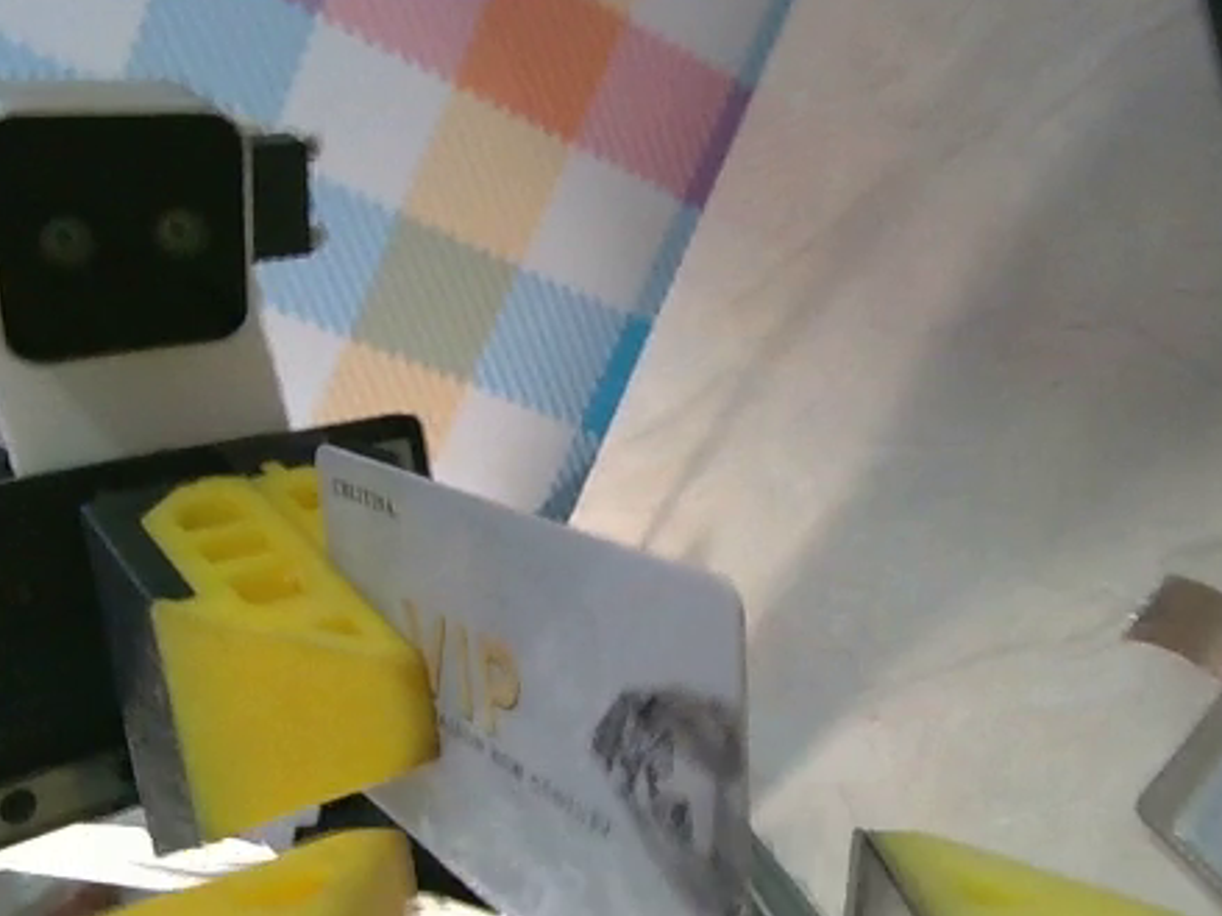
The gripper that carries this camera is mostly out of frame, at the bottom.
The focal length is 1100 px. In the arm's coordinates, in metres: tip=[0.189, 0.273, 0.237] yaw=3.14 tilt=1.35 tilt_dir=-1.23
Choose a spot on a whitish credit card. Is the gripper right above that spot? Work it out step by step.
Whitish credit card: at (577, 705)
Spot straight below the gripper: (716, 906)
Gap right in the image ~ -0.009 m
Gap up in the image ~ 0.021 m
Image right, in the arm's axes = (cos(yaw), sin(yaw)) = (cos(3.14), sin(3.14)) = (-1.000, 0.002)
Image up, in the arm's axes = (-sin(yaw), cos(yaw)) = (-0.002, -1.000)
Move = gap right * image right + gap up * image up = -0.009 * (-1.000, 0.002) + 0.021 * (-0.002, -1.000) = (0.009, -0.021) m
Target = tip + move = (0.189, 0.273) + (0.009, -0.021) = (0.198, 0.252) m
Distance to move = sqrt(0.009**2 + (-0.021)**2) = 0.023 m
Lined up (within 0.02 m)? 0.023 >= 0.02, so no
